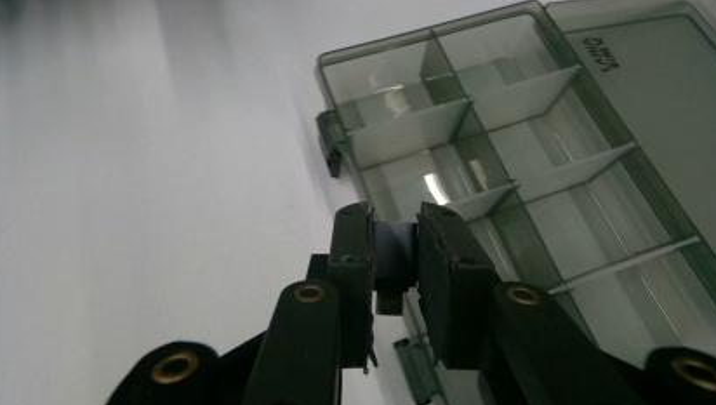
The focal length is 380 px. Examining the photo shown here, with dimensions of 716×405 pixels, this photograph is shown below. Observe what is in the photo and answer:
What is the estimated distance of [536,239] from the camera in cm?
16.4

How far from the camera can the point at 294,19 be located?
0.855 feet

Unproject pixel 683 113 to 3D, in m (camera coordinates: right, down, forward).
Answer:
(0.198, -0.054, 0.229)

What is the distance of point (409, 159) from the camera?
0.219m

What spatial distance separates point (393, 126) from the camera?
183mm

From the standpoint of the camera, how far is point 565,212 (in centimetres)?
20.7

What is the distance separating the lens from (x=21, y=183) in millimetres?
217

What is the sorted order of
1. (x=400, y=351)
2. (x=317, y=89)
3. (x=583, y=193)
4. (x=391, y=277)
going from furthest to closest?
(x=317, y=89), (x=583, y=193), (x=400, y=351), (x=391, y=277)

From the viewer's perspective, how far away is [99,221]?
20.9 centimetres

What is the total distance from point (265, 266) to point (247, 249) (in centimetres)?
1.4

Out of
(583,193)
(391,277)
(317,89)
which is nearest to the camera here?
(391,277)

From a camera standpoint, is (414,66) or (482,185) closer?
(482,185)

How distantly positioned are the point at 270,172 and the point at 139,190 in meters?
0.075

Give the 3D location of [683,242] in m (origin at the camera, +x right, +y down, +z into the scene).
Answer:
(0.138, 0.017, 0.159)

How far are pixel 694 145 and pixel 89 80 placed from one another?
0.375 m

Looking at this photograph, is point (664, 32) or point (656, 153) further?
point (664, 32)

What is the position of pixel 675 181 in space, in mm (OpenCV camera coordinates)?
(178, -12, 212)

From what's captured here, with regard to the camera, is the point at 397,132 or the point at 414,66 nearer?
the point at 397,132

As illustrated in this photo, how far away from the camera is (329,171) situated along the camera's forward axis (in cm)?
20.8

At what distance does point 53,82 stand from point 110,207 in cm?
10.4

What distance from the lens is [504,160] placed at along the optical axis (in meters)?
0.219

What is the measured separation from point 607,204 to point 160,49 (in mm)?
292
